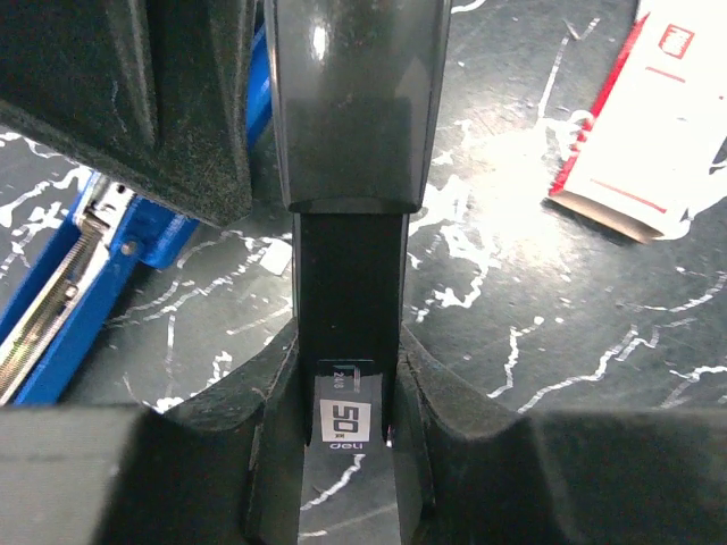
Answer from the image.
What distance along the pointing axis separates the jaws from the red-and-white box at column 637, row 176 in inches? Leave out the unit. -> 1.3
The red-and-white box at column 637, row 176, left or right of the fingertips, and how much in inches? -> 3.6 to the right
